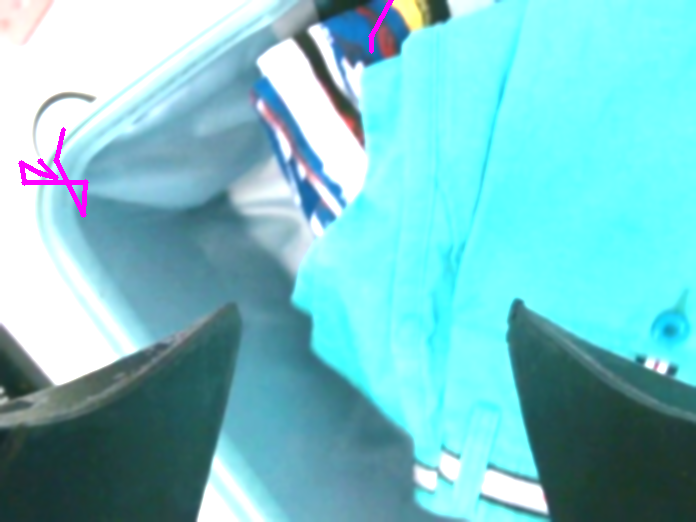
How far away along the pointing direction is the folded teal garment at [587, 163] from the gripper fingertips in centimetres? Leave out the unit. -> 7.5
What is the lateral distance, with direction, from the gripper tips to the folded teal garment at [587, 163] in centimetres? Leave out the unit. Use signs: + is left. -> -9.0
